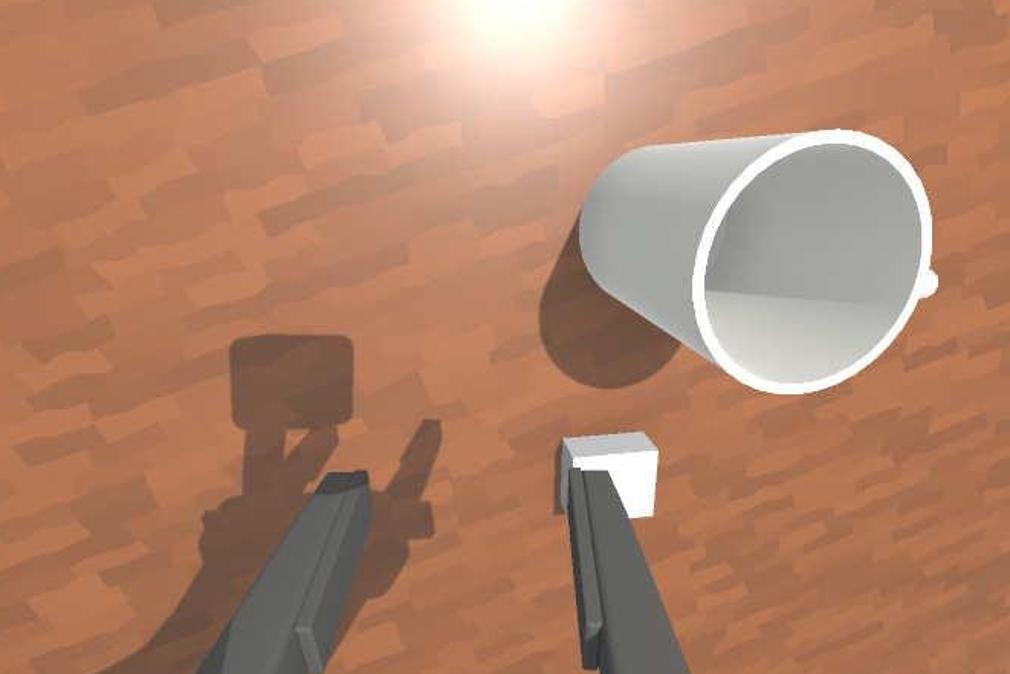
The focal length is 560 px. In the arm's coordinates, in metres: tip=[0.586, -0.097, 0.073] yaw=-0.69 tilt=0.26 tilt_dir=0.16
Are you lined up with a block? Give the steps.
Block: pixel (624, 466)
Where the gripper would land: (440, 308)
Error right in the image ≈ 0.077 m
Error up in the image ≈ -0.071 m
Image right, in the arm's axes = (cos(yaw), sin(yaw)) = (cos(-0.69), sin(-0.69)) = (0.771, -0.637)
Image up, in the arm's axes = (-sin(yaw), cos(yaw)) = (0.637, 0.771)
Move = error right · image right + error up · image up = 0.077 · (0.771, -0.637) + (-0.071) · (0.637, 0.771) = (0.014, -0.104) m
New position = tip + move = (0.586, -0.097) + (0.014, -0.104) = (0.600, -0.201) m
Length of the move = √(0.014² + (-0.104)²) = 0.105 m
Lined up (within 0.02 m)? 0.105 ≥ 0.02, so no
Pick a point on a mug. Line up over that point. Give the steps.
Mug: pixel (773, 254)
Where the gripper would land: (440, 308)
Error right in the image ≈ 0.124 m
Error up in the image ≈ 0.026 m
Image right, in the arm's axes = (cos(yaw), sin(yaw)) = (cos(-0.69), sin(-0.69)) = (0.771, -0.637)
Image up, in the arm's axes = (-sin(yaw), cos(yaw)) = (0.637, 0.771)
Move = error right · image right + error up · image up = 0.124 · (0.771, -0.637) + 0.026 · (0.637, 0.771) = (0.112, -0.059) m
New position = tip + move = (0.586, -0.097) + (0.112, -0.059) = (0.698, -0.156) m
Length of the move = √(0.112² + (-0.059)²) = 0.127 m
Already lined up (within 0.02 m)? 0.127 ≥ 0.02, so no
